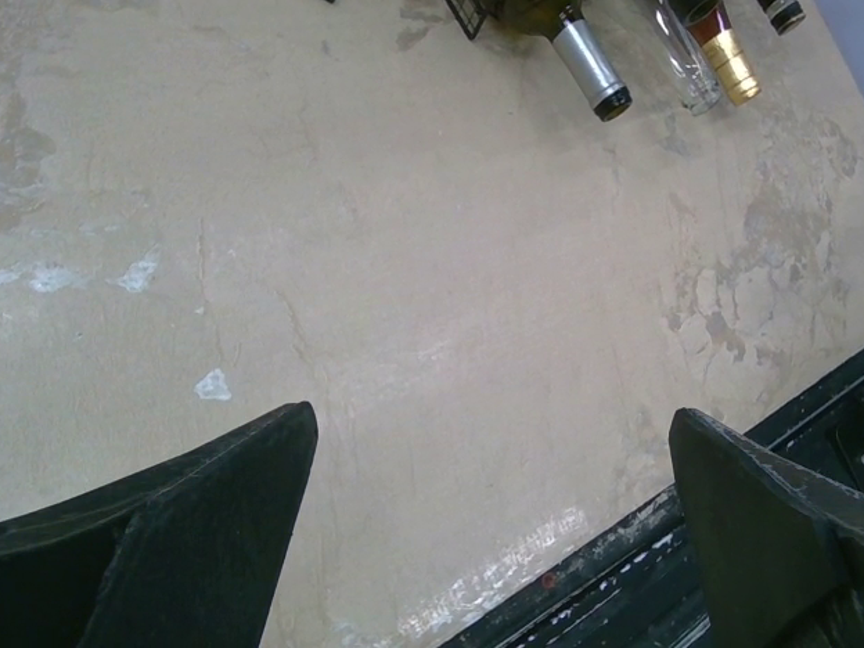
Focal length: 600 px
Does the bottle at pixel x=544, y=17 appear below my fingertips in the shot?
no
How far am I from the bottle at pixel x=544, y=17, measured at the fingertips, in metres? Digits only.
0.367
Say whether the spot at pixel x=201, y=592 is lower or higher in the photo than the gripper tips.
lower
